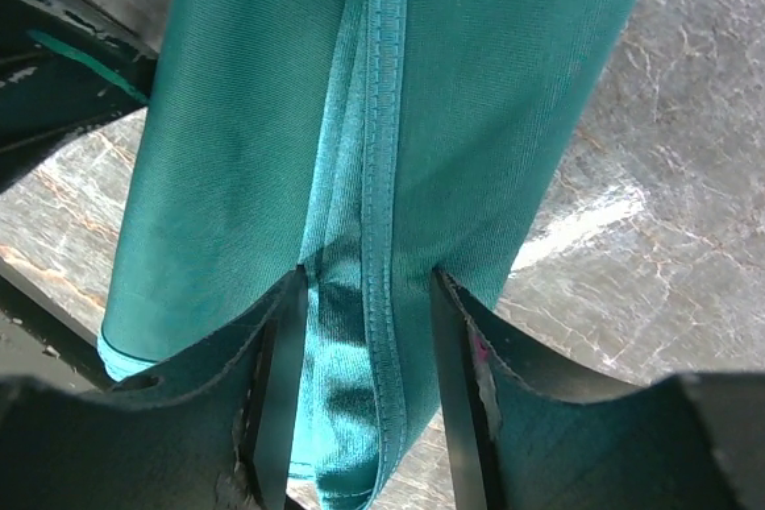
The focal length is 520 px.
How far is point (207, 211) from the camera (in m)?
0.144
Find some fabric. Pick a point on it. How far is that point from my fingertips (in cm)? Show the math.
Where the fingertips would meet: pixel (367, 283), depth: about 14.9 cm
Fabric: pixel (383, 58), depth: about 12.0 cm
Ahead = object depth - fingertip depth = 12.0 - 14.9 = -2.9 cm
Right of the fingertips: about 0.4 cm
Down from the fingertips: about -5.6 cm
Total distance = sqrt(ahead^2 + right^2 + down^2) = sqrt((-2.9)^2 + 0.4^2 + (-5.6)^2) = 6.3 cm
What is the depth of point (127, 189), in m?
0.158
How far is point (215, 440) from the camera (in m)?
0.064
